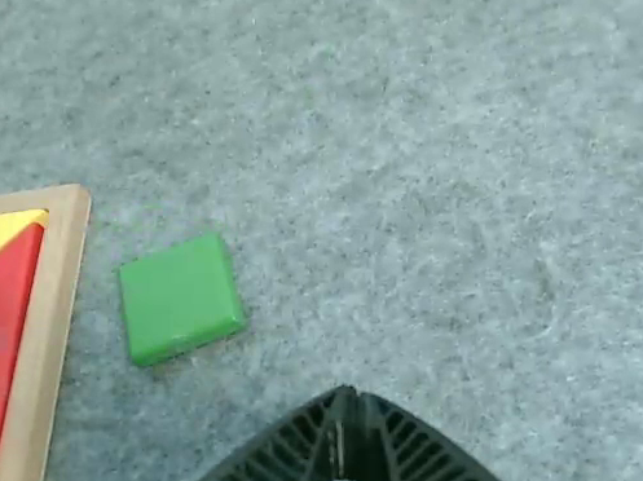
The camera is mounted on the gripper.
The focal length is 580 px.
Query: Before I do anything, I need to know how wide the green square at (183, 305) is. [mm] Digits only.
Result: 35
